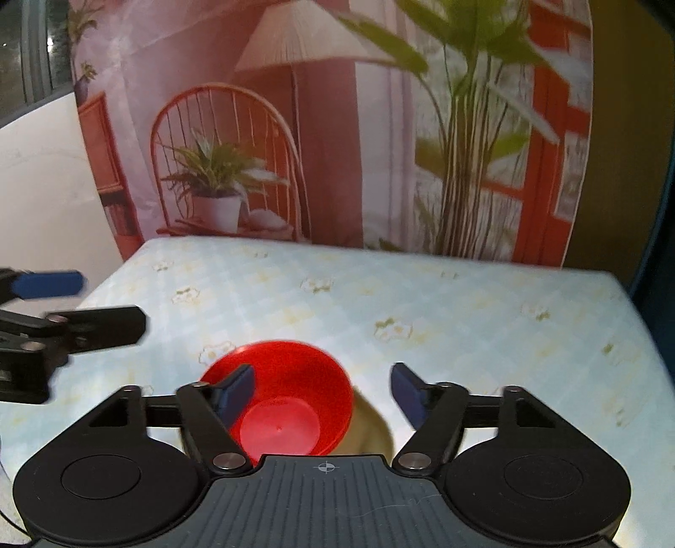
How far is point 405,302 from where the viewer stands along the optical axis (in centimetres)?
40.3

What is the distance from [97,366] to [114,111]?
66.7 cm

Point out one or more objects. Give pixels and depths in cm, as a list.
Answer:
- backdrop (338, 126): 47.8 cm
- red bowl (290, 399): 25.4 cm

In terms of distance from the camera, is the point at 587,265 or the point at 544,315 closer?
the point at 544,315

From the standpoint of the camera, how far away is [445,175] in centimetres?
46.6

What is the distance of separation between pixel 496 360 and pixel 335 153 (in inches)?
16.38

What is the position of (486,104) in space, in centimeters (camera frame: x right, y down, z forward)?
(24.4, -28.6, 36.5)

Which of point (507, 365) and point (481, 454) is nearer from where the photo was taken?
point (481, 454)

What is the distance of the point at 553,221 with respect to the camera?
0.423 meters

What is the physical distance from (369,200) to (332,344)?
30.5 centimetres

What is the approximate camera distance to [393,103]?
0.424 metres

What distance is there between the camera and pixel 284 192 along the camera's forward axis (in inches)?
23.48

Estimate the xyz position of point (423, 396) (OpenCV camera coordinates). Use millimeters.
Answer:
(33, 34, 98)

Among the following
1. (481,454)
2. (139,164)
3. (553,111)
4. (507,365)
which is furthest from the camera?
(139,164)

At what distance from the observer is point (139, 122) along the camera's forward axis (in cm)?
59.0

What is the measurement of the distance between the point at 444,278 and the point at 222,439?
0.427m

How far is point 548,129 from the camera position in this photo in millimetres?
345

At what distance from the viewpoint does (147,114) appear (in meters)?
0.570
